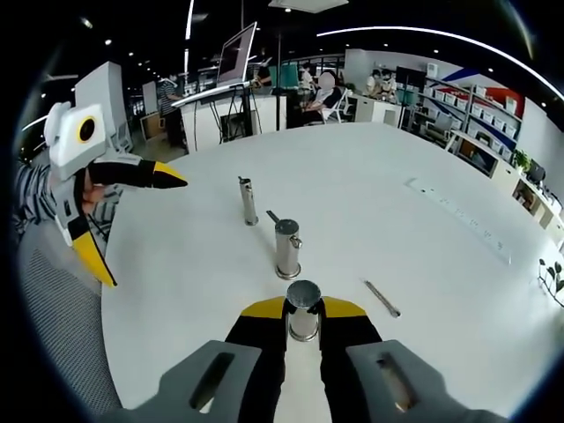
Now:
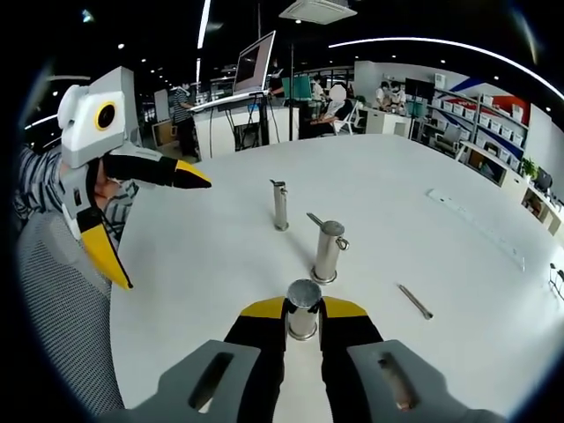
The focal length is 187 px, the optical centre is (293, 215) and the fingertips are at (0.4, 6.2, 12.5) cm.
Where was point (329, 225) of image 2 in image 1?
[283, 223]
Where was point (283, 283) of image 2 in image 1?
[255, 279]
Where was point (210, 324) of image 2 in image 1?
[194, 322]
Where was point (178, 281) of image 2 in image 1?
[161, 280]
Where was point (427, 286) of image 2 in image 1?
[397, 283]
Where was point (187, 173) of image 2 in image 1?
[164, 174]
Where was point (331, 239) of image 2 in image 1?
[287, 237]
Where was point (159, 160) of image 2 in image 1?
[138, 164]
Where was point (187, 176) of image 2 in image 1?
[165, 177]
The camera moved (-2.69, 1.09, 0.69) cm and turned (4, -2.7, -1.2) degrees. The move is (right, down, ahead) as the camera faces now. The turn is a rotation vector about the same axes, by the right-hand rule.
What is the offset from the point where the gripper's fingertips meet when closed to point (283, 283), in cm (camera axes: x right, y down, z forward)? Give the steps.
Match in image 1: (255, 279)
Lens distortion: too large to triangulate
Depth: about 17.6 cm
Right of the camera: about -1.0 cm
Down from the camera: about 6.7 cm
Offset = (right, down, depth) - fingertips = (-1.0, 6.7, 17.6) - (0.4, 6.2, 12.5) = (-1.4, 0.5, 5.1) cm
If I closed now, would that point be between the fingertips? no
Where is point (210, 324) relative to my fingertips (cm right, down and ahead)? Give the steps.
Match in image 1: (194, 322)
Lens distortion: too large to triangulate
Depth: about 13.4 cm
Right of the camera: about -7.5 cm
Down from the camera: about 9.8 cm
Offset = (right, down, depth) - fingertips = (-7.5, 9.8, 13.4) - (0.4, 6.2, 12.5) = (-7.9, 3.6, 0.9) cm
If I closed now, would that point be between the fingertips? no
